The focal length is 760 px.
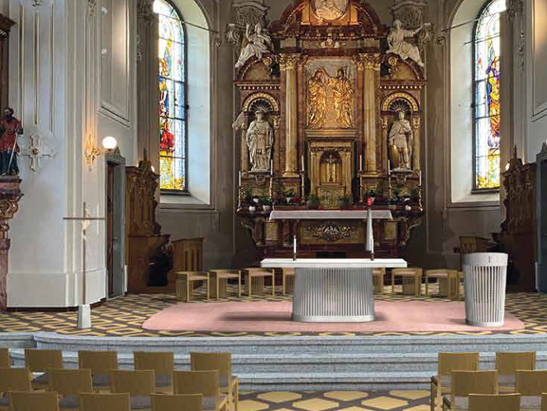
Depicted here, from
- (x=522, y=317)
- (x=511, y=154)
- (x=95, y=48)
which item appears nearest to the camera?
(x=522, y=317)

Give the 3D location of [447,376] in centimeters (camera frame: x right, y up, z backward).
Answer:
(162, -159, -701)

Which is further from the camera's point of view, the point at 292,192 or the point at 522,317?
the point at 292,192

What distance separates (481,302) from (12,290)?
717 centimetres

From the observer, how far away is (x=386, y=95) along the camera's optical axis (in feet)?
61.1

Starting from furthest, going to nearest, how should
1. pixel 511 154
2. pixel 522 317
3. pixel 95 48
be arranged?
pixel 511 154
pixel 95 48
pixel 522 317

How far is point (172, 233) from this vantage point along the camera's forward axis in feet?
60.4

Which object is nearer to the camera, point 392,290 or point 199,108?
point 392,290

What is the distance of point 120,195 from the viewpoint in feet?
47.5

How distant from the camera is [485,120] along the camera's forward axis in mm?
18498

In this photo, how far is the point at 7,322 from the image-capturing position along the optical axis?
35.3 ft

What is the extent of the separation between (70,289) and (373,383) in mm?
6027

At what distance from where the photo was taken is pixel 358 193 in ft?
59.5

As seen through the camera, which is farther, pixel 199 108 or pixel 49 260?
pixel 199 108

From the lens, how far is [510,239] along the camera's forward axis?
1484 centimetres

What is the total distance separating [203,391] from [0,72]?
8303 millimetres

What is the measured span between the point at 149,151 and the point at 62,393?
11894 millimetres

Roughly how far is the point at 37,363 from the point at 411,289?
9430 millimetres

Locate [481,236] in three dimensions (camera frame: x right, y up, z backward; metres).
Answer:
(4.87, -0.73, -17.64)

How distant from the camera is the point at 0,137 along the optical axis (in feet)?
39.1

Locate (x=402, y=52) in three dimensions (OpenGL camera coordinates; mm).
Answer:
(3126, 3698, -18403)

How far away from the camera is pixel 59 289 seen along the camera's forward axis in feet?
39.6

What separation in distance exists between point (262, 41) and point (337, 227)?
4992 millimetres
